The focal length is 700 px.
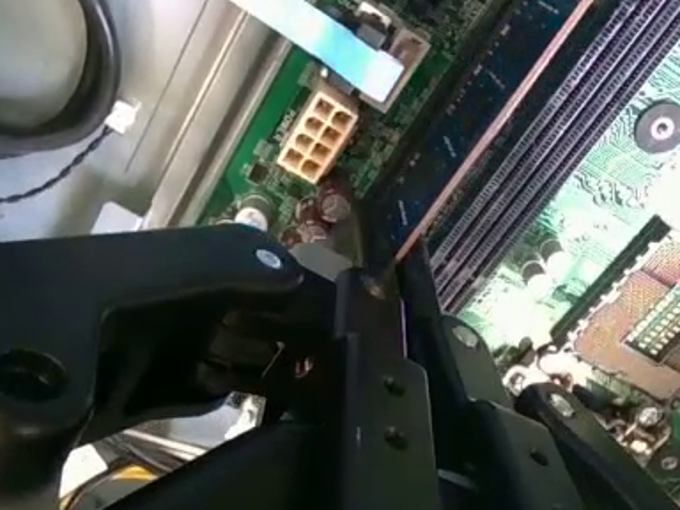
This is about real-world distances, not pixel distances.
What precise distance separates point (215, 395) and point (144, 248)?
2.5cm

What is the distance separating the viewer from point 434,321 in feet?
0.410

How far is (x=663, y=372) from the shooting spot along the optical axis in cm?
18.9

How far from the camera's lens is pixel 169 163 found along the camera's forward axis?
17.8cm

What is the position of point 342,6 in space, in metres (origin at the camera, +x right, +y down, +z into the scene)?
(0.001, -0.052, 0.147)

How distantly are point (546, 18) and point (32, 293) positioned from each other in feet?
0.323

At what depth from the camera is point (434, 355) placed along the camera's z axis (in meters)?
0.116

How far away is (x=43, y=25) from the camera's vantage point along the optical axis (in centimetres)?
16.6

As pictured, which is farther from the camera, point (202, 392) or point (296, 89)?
point (296, 89)

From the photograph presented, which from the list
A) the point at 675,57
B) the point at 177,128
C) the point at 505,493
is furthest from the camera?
the point at 177,128

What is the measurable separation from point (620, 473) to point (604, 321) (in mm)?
86

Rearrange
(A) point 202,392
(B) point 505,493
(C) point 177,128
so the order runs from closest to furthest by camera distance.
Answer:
1. (B) point 505,493
2. (A) point 202,392
3. (C) point 177,128

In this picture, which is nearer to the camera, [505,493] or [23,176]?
[505,493]

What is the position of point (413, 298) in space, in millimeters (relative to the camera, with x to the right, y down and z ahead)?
(14, 8, 131)

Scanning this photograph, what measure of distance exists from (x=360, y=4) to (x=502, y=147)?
44 mm

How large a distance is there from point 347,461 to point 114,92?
0.122 meters

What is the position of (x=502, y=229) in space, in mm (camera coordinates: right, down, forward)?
(38, -6, 165)

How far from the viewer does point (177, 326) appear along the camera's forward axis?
95mm

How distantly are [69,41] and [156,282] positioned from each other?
0.335 feet

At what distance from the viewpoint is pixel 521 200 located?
6.38 inches

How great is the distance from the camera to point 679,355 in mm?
187

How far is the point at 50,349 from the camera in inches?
2.85
